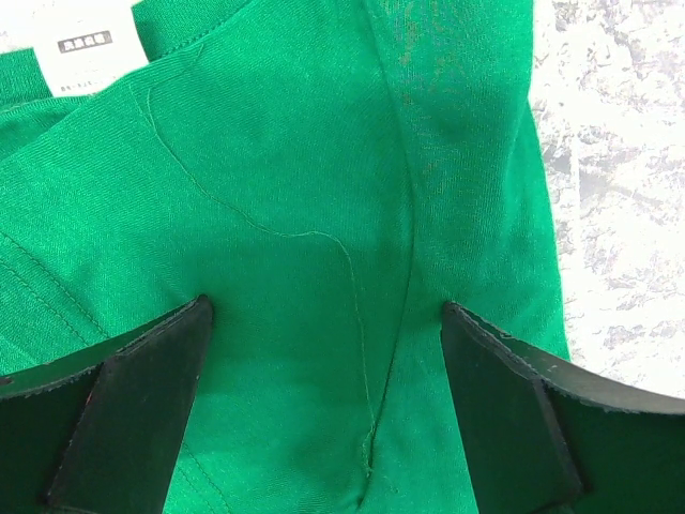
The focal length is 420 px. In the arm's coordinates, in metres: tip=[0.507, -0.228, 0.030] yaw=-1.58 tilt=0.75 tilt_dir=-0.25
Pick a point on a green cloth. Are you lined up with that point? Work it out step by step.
Green cloth: at (322, 165)
Spot straight below the gripper: (320, 303)
Error right in the picture ≈ 0.000 m
Error up in the picture ≈ 0.051 m
Picture right, in the arm's axes = (cos(yaw), sin(yaw)) = (cos(-1.58), sin(-1.58)) = (-0.009, -1.000)
Picture up, in the arm's axes = (-sin(yaw), cos(yaw)) = (1.000, -0.009)
Move = error right × picture right + error up × picture up = 0.000 × (-0.009, -1.000) + 0.051 × (1.000, -0.009) = (0.051, 0.000) m
Goal = tip + move = (0.507, -0.228) + (0.051, 0.000) = (0.558, -0.228) m
Length of the move = √(0.051² + 0.000²) = 0.051 m
Lined up (within 0.02 m)? 0.051 ≥ 0.02, so no
